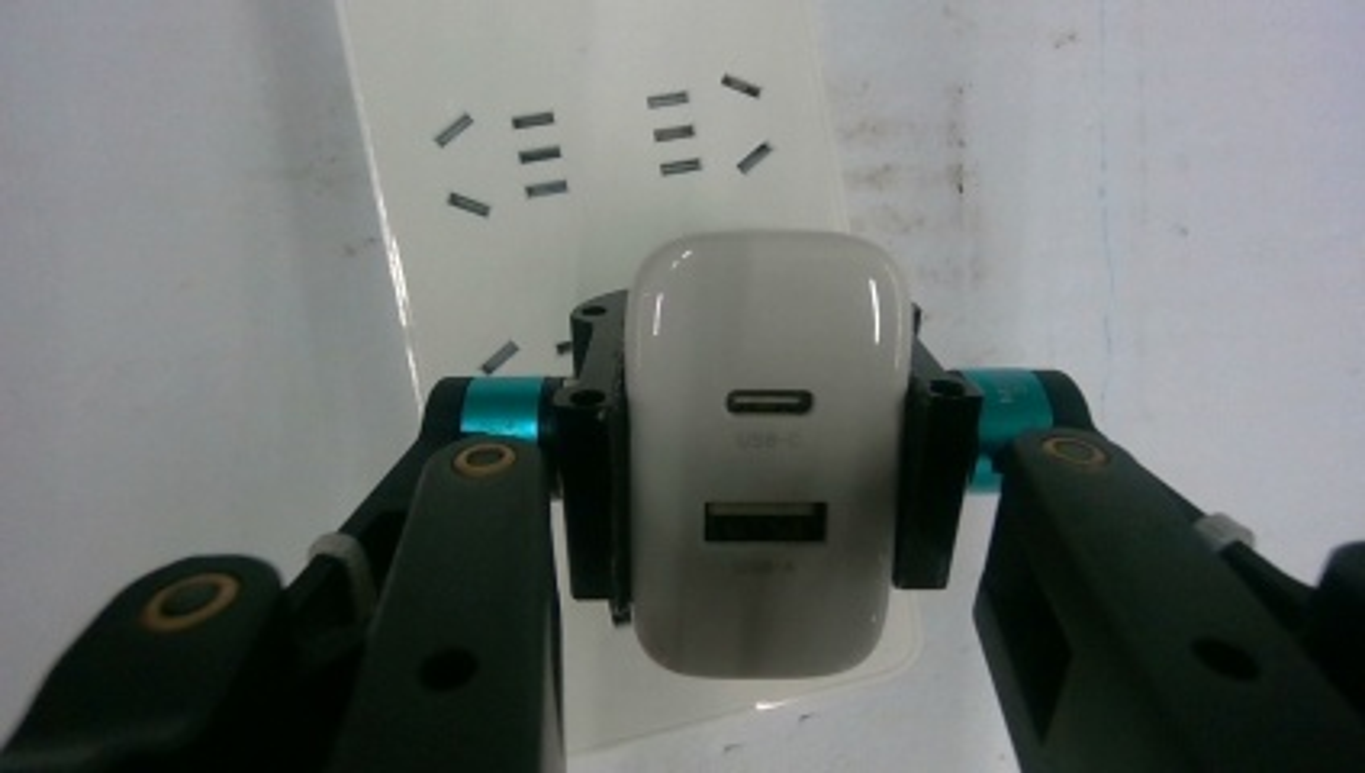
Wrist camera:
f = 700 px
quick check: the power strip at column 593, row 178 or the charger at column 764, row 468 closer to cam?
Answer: charger
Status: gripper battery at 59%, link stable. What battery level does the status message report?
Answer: The gripper battery is at 59%.
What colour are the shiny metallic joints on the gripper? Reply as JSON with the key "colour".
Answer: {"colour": "teal"}
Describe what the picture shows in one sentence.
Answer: A dark two-fingered gripper grasps a white charger with two USB ports over a white panel of socket slots lying on a pale, slightly smudged surface.
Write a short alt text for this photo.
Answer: A robotic gripper holds a white USB charger above a white power strip.
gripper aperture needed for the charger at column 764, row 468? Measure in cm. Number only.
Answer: 3.4
